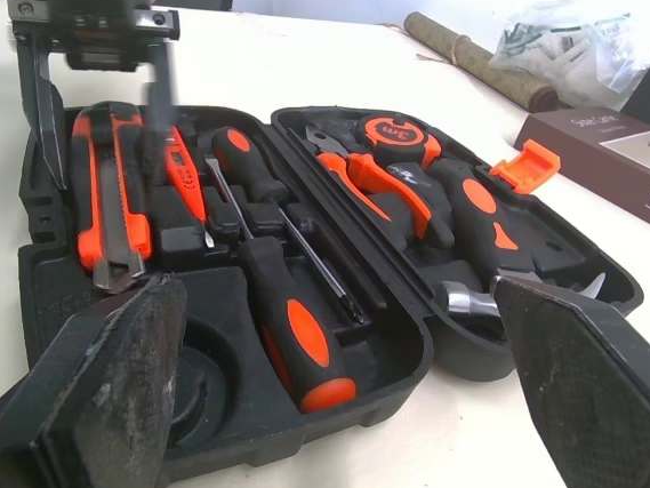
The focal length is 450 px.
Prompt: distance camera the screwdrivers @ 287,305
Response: 0.19 metres.

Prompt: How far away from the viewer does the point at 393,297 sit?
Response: 0.20 metres.

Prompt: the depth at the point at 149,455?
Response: 0.07 metres.

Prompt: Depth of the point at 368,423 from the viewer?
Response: 0.18 metres.

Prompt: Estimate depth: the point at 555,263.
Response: 0.27 metres.

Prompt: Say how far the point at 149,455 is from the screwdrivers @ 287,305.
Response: 0.12 metres.

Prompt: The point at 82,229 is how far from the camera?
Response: 0.20 metres.

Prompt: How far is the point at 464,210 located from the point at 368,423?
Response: 0.16 metres.

